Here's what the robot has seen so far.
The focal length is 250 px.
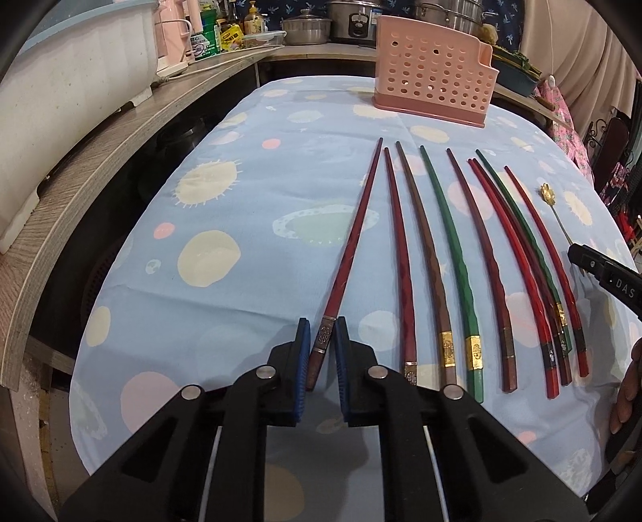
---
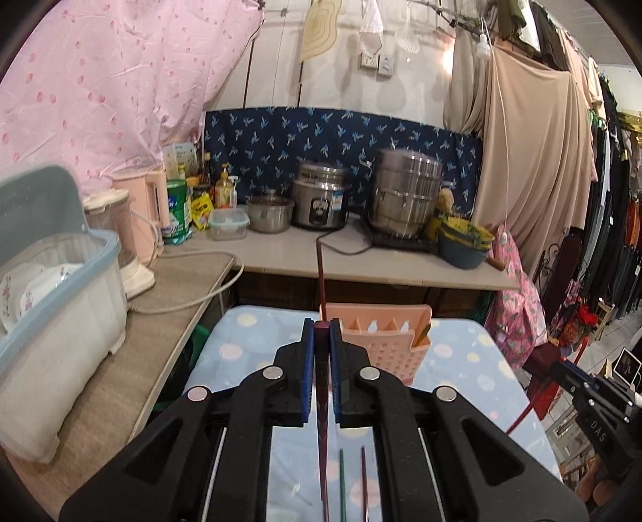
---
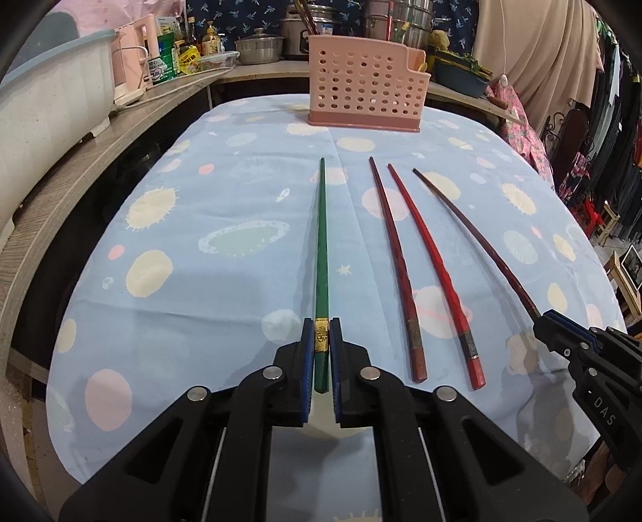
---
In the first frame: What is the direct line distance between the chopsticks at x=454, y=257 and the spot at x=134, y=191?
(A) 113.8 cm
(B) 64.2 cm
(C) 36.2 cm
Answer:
B
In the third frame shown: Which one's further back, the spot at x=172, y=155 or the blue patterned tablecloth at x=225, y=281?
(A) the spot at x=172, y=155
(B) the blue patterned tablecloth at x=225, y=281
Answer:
A
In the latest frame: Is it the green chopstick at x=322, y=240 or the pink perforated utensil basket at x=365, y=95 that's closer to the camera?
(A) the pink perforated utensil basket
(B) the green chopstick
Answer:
B
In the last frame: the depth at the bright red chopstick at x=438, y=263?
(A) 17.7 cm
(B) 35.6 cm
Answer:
A
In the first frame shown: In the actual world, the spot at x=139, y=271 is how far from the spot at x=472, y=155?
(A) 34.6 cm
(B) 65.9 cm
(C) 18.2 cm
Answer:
A
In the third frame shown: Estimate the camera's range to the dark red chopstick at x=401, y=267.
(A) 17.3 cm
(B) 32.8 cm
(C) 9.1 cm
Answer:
A
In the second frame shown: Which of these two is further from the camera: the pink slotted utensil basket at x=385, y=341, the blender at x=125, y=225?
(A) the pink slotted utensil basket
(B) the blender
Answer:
B
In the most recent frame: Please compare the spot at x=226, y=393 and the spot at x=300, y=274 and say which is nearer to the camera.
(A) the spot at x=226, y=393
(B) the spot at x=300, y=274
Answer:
A
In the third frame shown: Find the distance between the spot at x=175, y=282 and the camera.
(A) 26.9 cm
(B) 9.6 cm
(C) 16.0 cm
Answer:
C
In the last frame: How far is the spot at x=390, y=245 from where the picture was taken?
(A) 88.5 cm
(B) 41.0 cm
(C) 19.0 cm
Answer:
C
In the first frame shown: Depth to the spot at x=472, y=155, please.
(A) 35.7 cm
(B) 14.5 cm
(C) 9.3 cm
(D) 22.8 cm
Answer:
D
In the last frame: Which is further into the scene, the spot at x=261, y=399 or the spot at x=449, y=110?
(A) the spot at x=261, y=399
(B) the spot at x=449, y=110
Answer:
B
